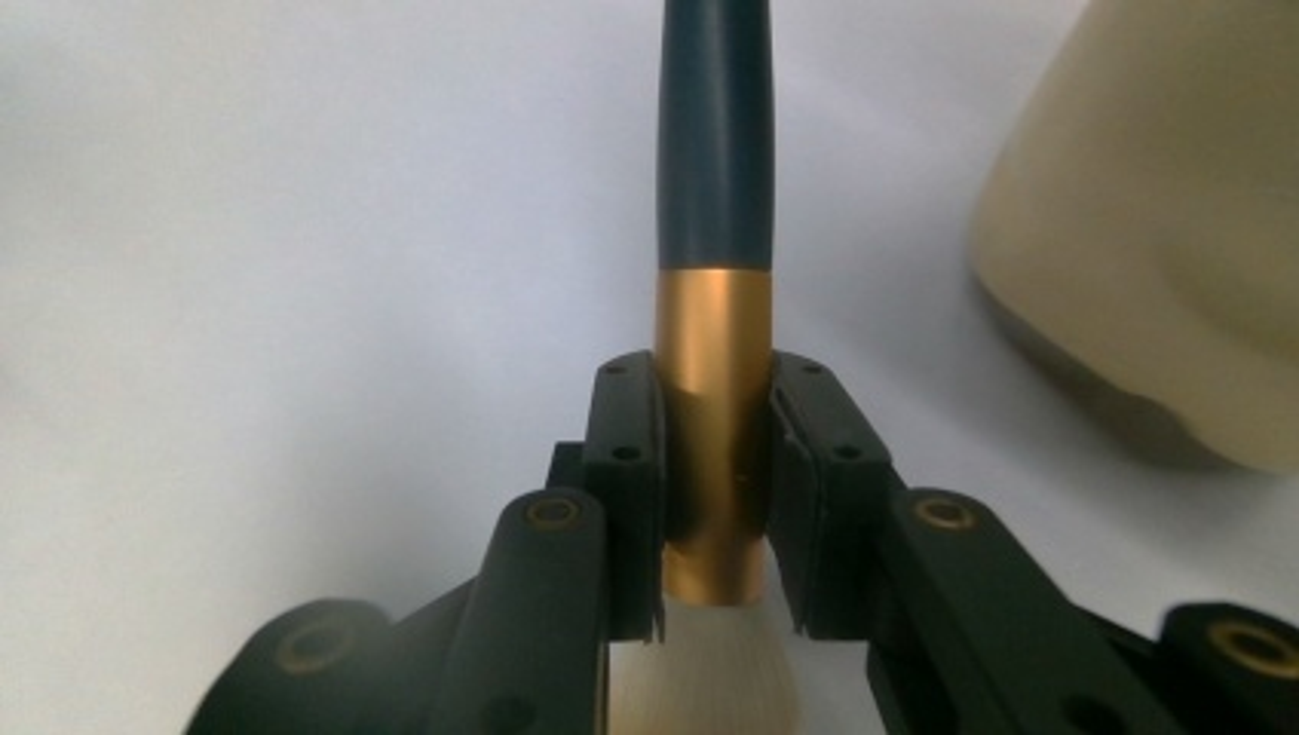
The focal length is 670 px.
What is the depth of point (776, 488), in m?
0.08
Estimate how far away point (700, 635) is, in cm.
14.4
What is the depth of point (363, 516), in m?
0.17
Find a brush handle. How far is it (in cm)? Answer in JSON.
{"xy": [715, 84], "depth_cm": 7.6}
